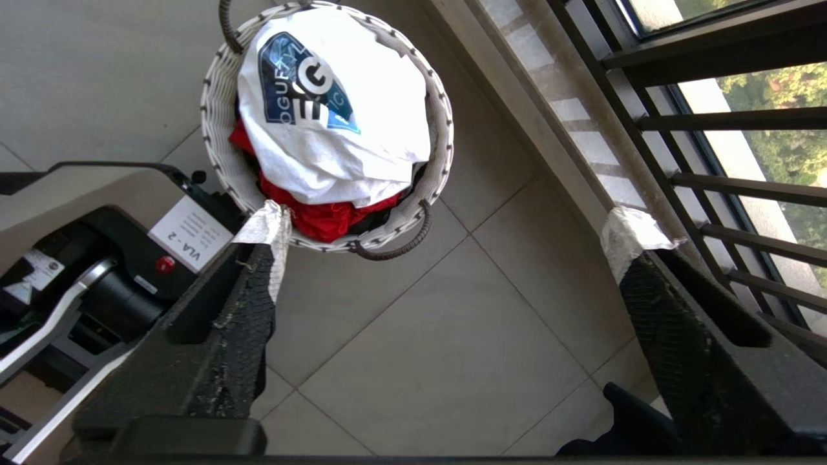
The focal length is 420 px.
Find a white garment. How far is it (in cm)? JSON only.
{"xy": [331, 91], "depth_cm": 60.3}
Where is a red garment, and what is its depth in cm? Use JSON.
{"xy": [325, 220], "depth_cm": 70.3}
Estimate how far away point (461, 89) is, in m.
1.143
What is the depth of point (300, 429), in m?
1.279
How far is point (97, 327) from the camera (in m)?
0.837
